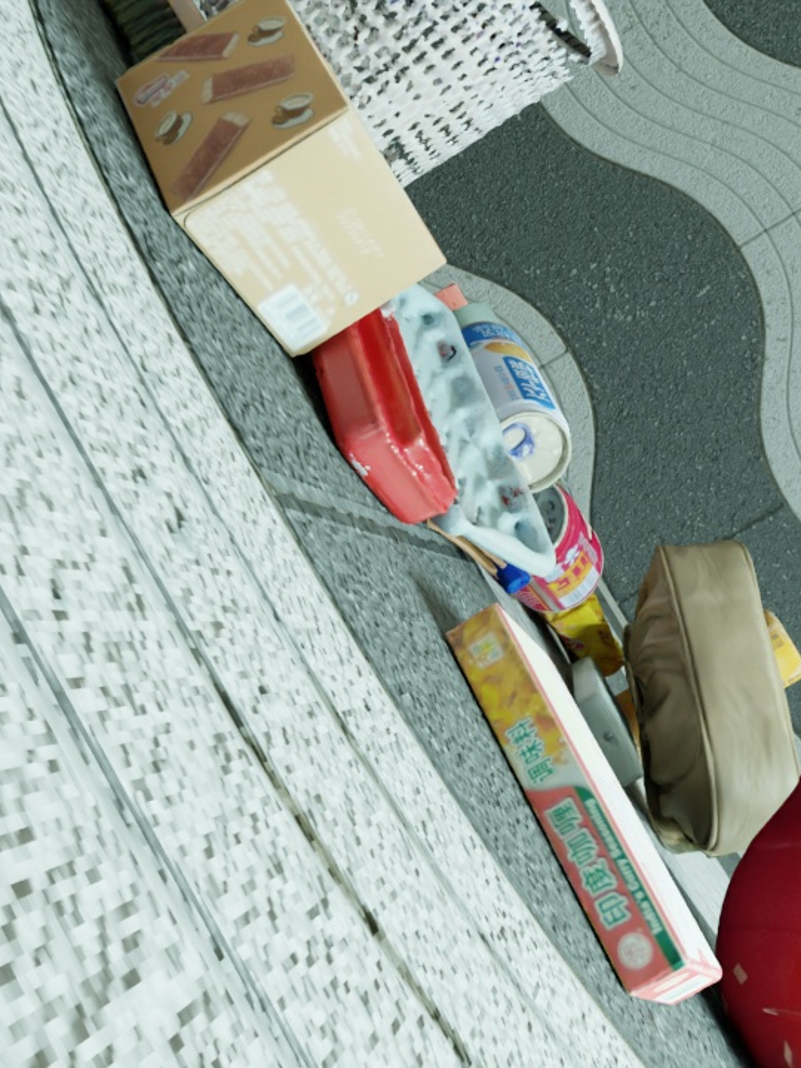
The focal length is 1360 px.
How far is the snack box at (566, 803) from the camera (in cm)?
53.3
